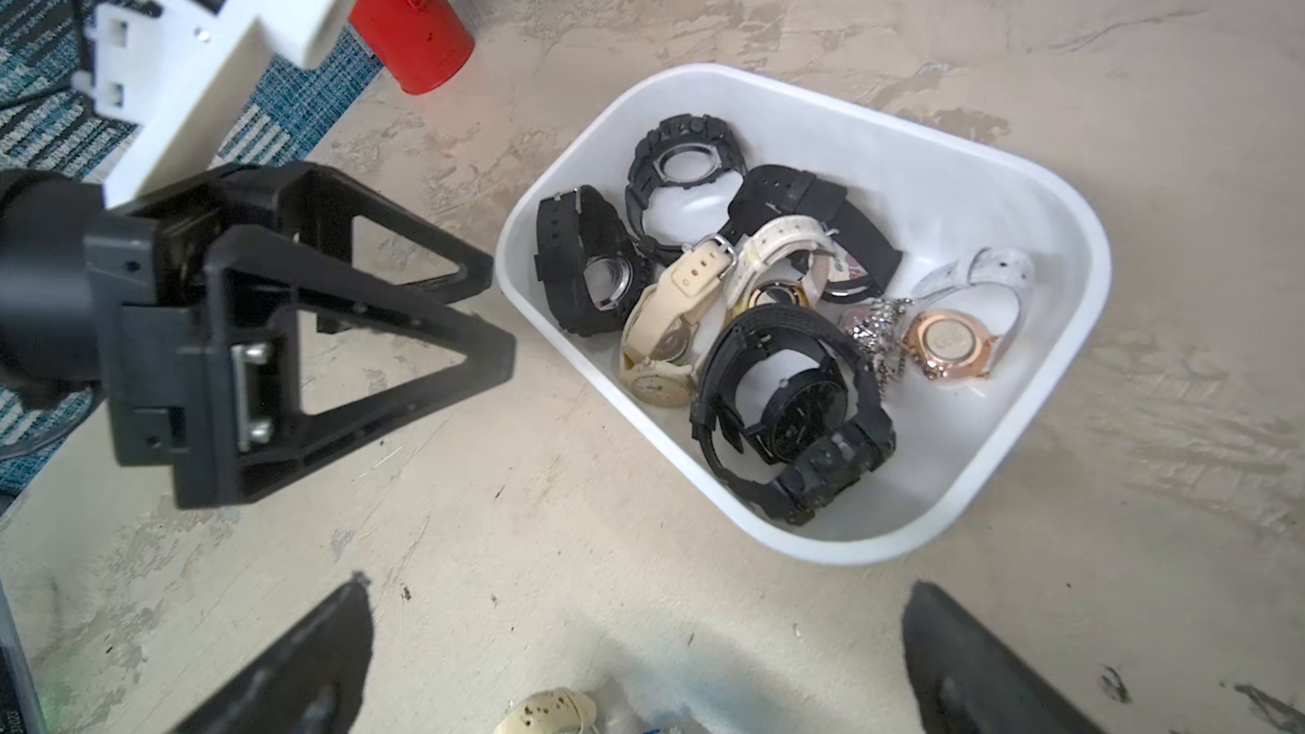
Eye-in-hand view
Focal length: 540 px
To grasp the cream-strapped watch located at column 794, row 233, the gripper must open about 50 mm.
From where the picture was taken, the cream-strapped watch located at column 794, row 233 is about 236 mm away.
